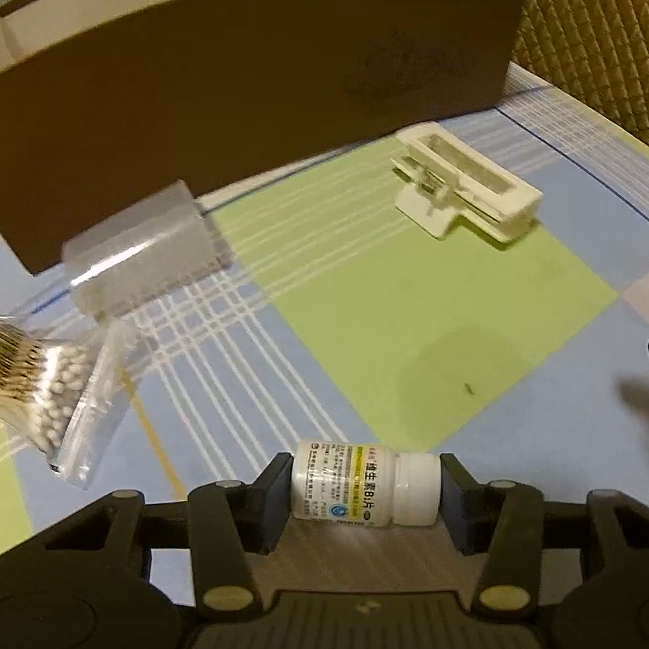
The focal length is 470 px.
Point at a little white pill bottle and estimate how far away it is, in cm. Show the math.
Location: (370, 485)
Edge pixels: (361, 524), (370, 444)
Size in pixels = √((370 - 361)² + (524 - 444)²) = 81 px
Physical size ≈ 2.5 cm
Distance from the camera = focal length × physical size / size in pixels = 470 × 2.5 / 81 = 14.5 cm
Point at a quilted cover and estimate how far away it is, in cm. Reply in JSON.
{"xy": [627, 28], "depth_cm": 53.1}
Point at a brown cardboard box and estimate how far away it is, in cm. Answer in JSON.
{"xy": [152, 68], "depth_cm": 16.9}
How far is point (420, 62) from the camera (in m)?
0.245
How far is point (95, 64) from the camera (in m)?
0.152
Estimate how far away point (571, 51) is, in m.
0.638
